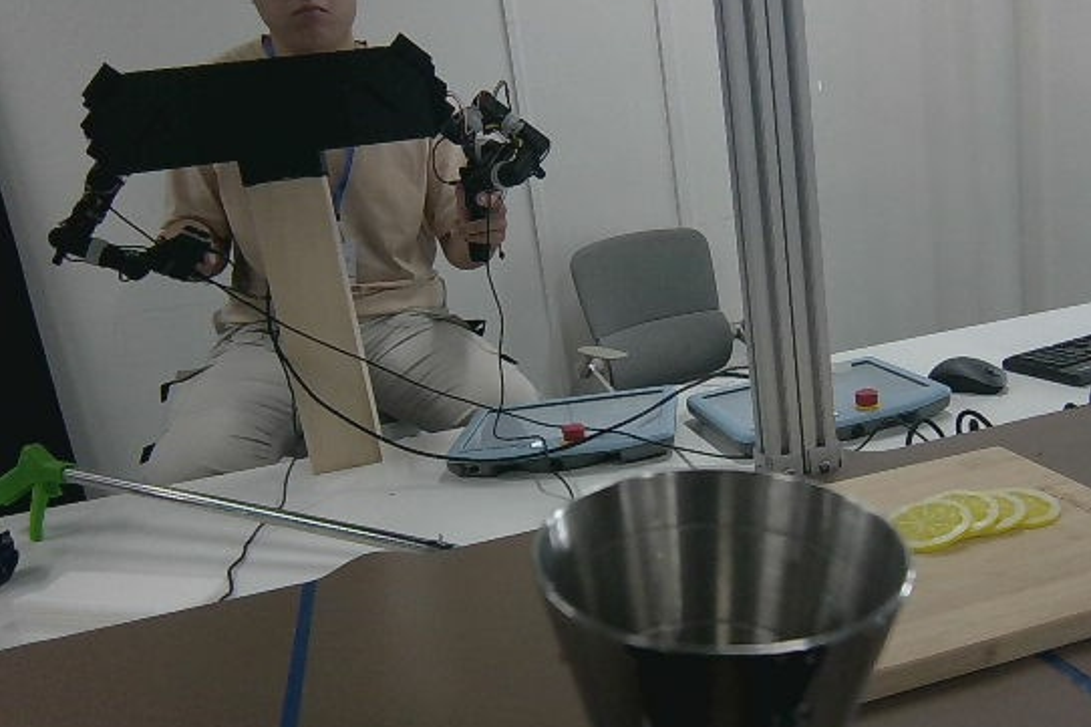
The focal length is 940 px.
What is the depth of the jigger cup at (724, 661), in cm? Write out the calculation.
Physical size ~ 7.0 cm
Opposite edges: (566, 661), (874, 661)
Size in the image = 874 - 566 = 308 px
Distance from the camera = focal length * physical size / size in the image = 940 * 7.0 / 308 = 21.4 cm
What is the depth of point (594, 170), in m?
2.642
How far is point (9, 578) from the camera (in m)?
1.048
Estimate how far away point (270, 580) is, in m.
0.969
